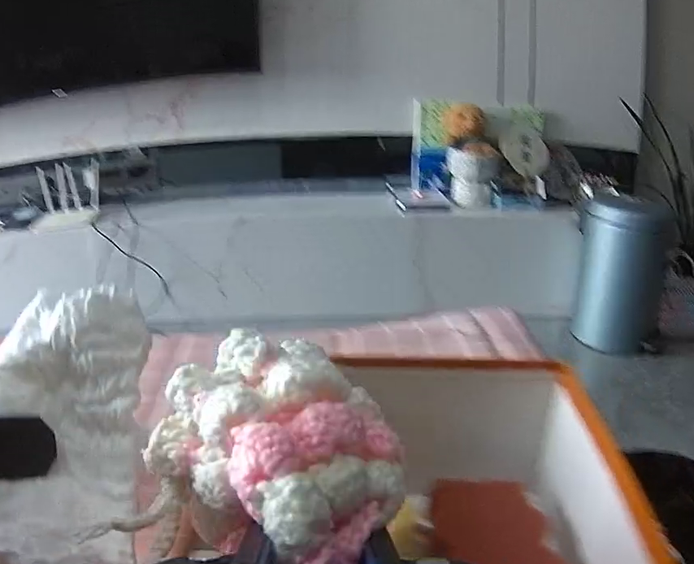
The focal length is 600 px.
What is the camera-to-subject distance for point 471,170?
5.575ft

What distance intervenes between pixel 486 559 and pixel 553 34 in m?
1.772

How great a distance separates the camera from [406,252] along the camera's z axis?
1.678 m

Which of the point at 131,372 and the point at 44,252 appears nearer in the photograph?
the point at 131,372

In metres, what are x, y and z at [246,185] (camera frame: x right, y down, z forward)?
(-0.307, -0.304, 1.859)

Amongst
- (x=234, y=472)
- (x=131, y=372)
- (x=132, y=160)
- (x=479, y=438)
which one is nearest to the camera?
(x=234, y=472)

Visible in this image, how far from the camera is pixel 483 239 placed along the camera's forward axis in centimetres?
166.9

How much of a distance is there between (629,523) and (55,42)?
184.9 cm

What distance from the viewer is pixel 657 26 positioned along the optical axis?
66.71 inches

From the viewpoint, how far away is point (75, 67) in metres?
1.599

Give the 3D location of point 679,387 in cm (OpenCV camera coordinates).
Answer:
(86.6, 23.8, 139.0)

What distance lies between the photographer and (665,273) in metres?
1.496

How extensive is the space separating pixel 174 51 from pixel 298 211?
1.950 ft

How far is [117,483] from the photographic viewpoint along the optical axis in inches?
6.59

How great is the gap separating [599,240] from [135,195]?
4.460 ft

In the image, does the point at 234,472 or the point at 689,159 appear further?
the point at 689,159

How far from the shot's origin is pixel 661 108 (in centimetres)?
178.1
